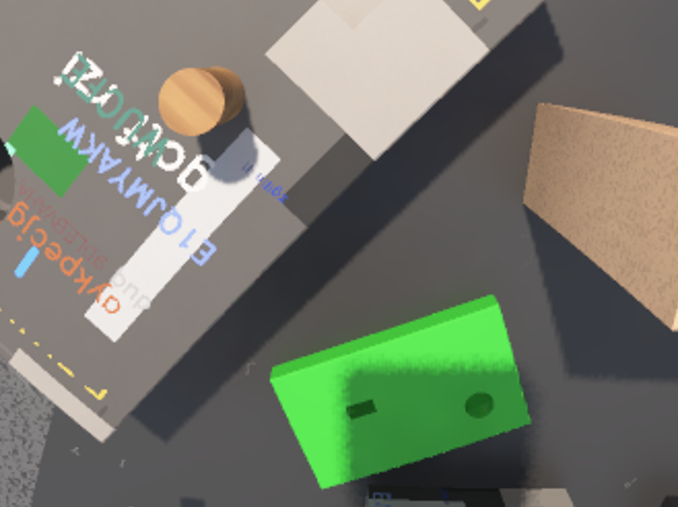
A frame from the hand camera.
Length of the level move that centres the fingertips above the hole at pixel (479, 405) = 0.046 m
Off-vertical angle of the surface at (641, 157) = 0°
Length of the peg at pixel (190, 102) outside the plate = 0.023 m
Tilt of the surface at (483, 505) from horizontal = 90°
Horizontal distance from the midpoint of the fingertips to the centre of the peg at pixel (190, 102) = 0.114 m
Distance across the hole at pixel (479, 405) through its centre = 0.009 m
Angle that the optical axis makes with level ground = 73°
